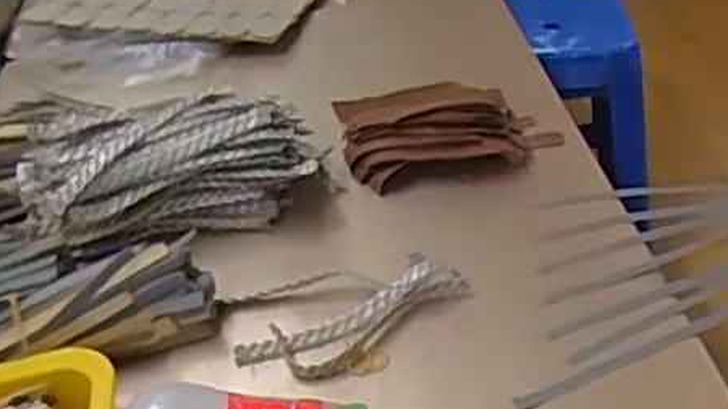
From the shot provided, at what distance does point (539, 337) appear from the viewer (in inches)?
22.40

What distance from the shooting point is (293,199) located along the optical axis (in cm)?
70.8

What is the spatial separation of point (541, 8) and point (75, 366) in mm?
1119

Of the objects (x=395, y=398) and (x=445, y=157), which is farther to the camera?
(x=445, y=157)

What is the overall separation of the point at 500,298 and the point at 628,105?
0.90 metres

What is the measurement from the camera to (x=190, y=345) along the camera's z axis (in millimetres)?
602

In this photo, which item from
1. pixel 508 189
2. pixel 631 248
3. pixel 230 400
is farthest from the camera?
pixel 508 189

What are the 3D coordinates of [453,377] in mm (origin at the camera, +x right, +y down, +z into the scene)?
(55, 106, 554)

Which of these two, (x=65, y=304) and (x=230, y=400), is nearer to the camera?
(x=230, y=400)

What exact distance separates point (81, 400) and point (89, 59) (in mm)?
467

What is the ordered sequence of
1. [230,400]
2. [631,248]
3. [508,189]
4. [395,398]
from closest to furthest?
[230,400] → [395,398] → [631,248] → [508,189]

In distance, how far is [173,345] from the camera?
23.59 inches

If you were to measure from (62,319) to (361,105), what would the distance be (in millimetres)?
297

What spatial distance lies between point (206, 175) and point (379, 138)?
0.14 m

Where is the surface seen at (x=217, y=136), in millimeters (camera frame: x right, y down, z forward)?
(-103, -48, 667)

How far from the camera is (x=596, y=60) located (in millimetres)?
1363

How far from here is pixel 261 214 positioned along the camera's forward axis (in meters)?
0.69

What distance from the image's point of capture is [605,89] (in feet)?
4.58

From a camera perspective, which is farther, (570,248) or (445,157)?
(445,157)

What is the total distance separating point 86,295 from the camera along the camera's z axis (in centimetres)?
58.7

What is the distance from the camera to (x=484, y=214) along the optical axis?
0.66 m

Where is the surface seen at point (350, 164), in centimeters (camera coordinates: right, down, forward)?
(-1.0, -3.2, 73.0)

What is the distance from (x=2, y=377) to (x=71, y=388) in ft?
0.13
